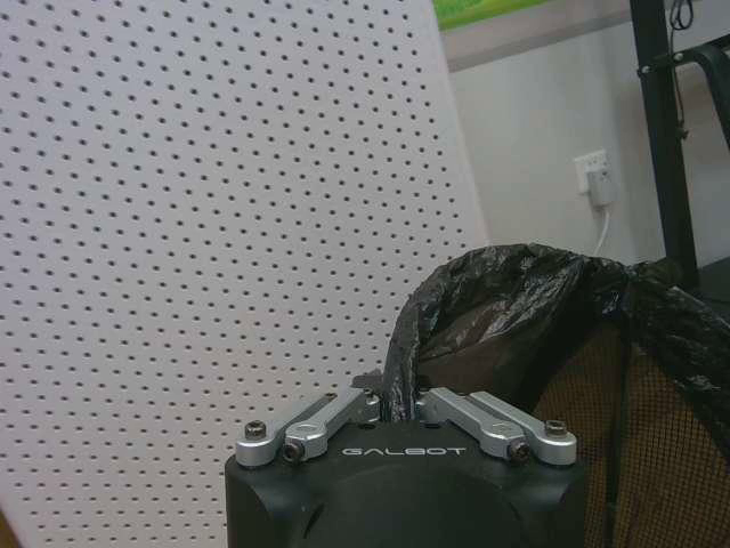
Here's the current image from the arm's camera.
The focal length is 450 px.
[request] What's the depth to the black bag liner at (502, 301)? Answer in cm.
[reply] 25.8 centimetres
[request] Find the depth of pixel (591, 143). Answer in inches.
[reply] 41.3 inches
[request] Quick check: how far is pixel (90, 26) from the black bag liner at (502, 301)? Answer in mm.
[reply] 398 millimetres
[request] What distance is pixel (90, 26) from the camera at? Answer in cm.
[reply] 37.1 centimetres
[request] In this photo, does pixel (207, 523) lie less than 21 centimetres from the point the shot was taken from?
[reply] no
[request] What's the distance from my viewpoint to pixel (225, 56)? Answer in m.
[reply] 0.394 metres
